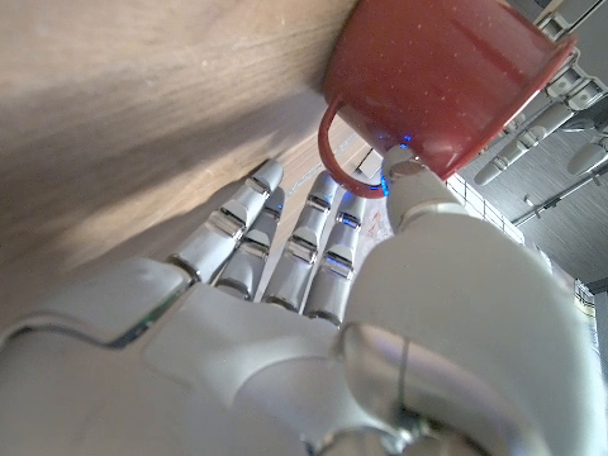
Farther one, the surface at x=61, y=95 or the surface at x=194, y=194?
The surface at x=194, y=194.
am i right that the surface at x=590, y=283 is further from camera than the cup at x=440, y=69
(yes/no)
yes
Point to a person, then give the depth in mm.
I don't see any person in this image.
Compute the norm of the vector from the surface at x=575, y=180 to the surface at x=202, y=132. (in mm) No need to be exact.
They're about 2359 mm apart.
